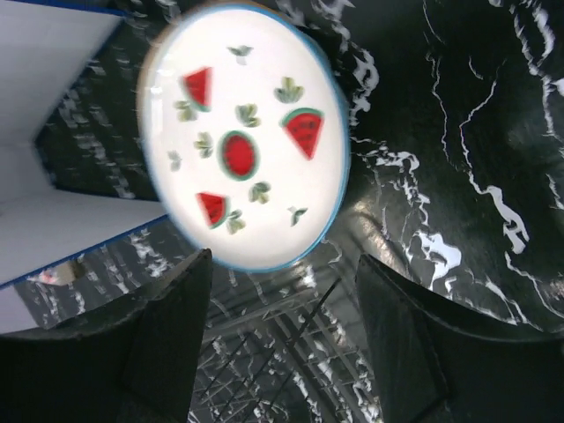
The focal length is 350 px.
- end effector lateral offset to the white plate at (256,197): left by 23 millimetres
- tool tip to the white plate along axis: 118 millimetres
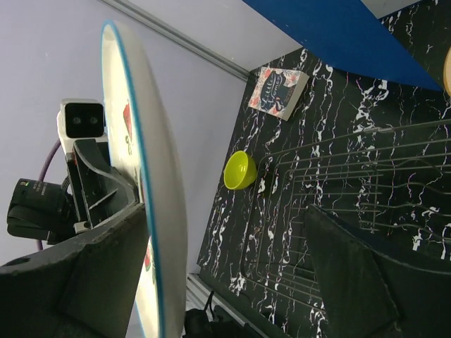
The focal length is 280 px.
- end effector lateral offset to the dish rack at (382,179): right by 271 millimetres
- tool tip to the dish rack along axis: 214 millimetres
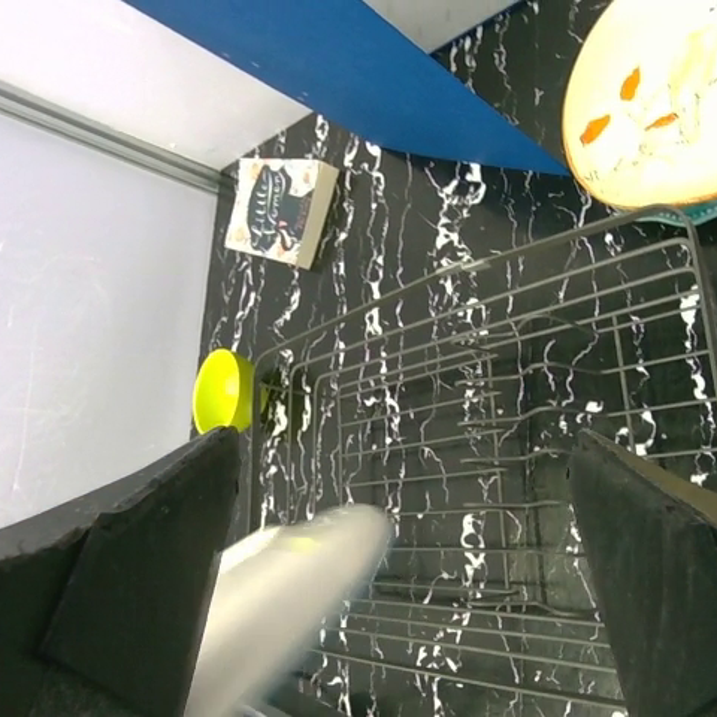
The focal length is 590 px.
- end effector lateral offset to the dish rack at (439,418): right by 35 millimetres
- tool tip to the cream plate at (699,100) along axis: 308 millimetres
